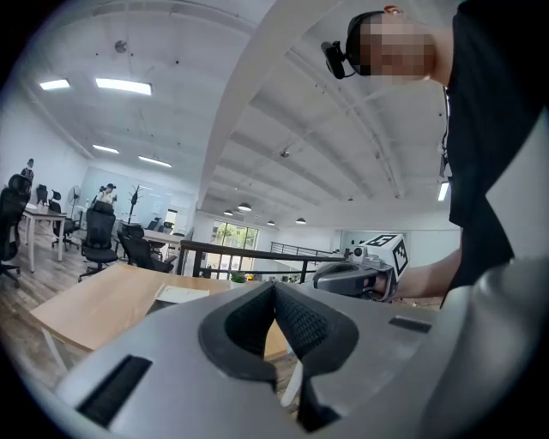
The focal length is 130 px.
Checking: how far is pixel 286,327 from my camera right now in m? 0.08 m
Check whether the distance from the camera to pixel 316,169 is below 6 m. yes
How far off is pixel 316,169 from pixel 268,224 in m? 3.96 m
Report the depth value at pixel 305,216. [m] 7.18 m
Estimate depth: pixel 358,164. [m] 3.44 m
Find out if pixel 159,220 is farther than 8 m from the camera no
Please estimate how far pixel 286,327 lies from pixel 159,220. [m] 6.10 m
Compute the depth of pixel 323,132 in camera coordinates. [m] 2.67 m
